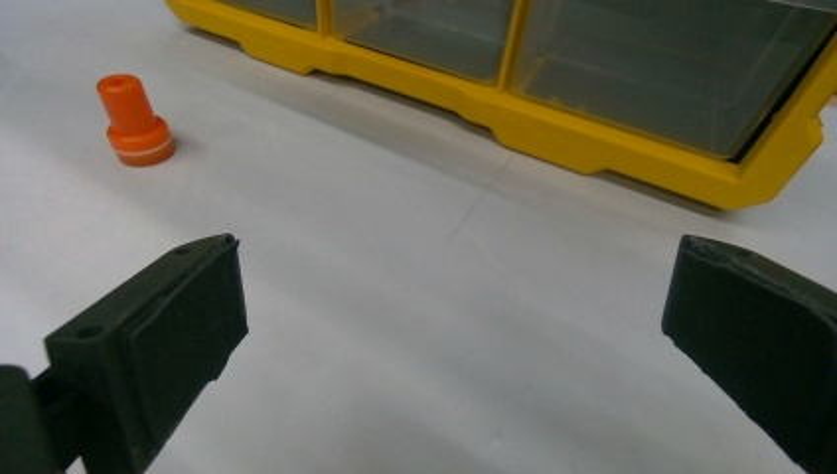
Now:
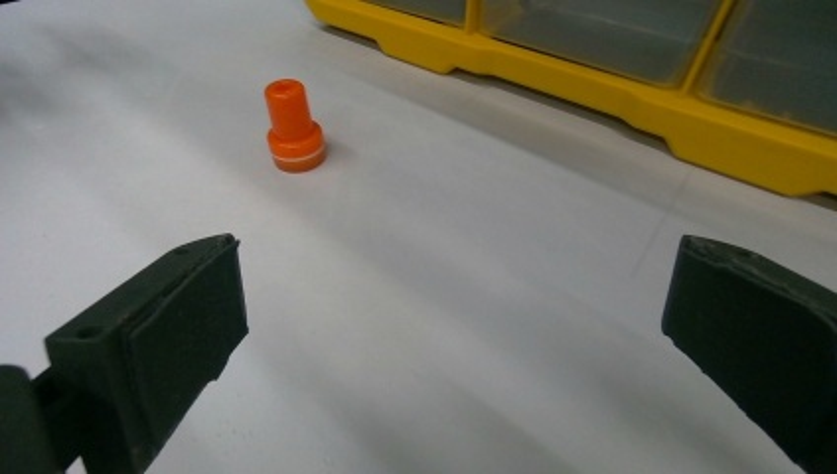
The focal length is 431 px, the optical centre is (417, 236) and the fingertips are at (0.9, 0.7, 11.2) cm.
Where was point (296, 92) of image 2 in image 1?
[132, 86]
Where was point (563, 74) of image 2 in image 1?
[404, 73]
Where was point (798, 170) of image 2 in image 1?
[590, 153]
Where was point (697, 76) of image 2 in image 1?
[508, 74]
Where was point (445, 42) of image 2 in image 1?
[300, 44]
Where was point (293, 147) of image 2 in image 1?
[133, 141]
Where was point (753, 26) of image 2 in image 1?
[562, 35]
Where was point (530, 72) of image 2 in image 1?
[377, 71]
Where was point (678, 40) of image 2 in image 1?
[501, 44]
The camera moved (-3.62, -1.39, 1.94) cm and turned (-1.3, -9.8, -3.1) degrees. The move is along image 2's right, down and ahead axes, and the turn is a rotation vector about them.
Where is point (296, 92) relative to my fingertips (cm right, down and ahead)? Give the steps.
Match in image 1: (132, 86)
Lens distortion: small
With the camera's turn undone = (132, 86) rotated by (1.3, 9.8, 3.1) degrees = (234, 77)
Parallax in x = 234 − 296 = -62 px
Pixels from centre = 234 − 417 = -183 px
Depth = (focal length × move right − pixels from centre × move ahead) / parallax = (431 × (-3.62) − (-183) × 1.94) / (-62) = (-1560.22 − (-355.02)) / (-62) = -1205.2 / (-62) = 19.4 cm
Right of the camera = (x − centre x) × depth / focal length = (296 − 417) × 19.4 / 431 = -5.4 cm
Down from the camera = (y − centre y) × depth / focal length = (92 − 236) × 19.4 / 431 = -6.5 cm
Offset = (right, down, depth) − fingertips = (-5.4, -6.5, 19.4) − (0.9, 0.7, 11.2) = (-6.3, -7.2, 8.2) cm
Between the fingers? no
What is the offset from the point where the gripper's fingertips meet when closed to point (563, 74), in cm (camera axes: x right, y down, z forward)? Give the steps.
Match in image 1: (404, 73)
Lens distortion: small
With the camera's turn undone = (404, 73) rotated by (1.3, 9.8, 3.1) degrees = (488, 61)
Parallax in x = 488 − 563 = -75 px
Pixels from centre = 488 − 417 = 71 px
Depth = (focal length × move right − pixels from centre × move ahead) / parallax = (431 × (-3.62) − 71 × 1.94) / (-75) = (-1560.22 − 137.74) / (-75) = -1697.96 / (-75) = 22.6 cm
Right of the camera = (x − centre x) × depth / focal length = (563 − 417) × 22.6 / 431 = 7.7 cm
Down from the camera = (y − centre y) × depth / focal length = (74 − 236) × 22.6 / 431 = -8.5 cm
Offset = (right, down, depth) − fingertips = (7.7, -8.5, 22.6) − (0.9, 0.7, 11.2) = (6.8, -9.2, 11.4) cm
Between the fingers? no
